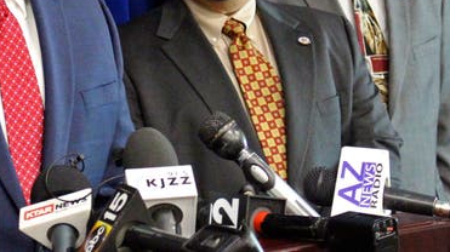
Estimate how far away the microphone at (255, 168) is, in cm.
200.8
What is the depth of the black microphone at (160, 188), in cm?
189.7
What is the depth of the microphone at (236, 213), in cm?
196.2
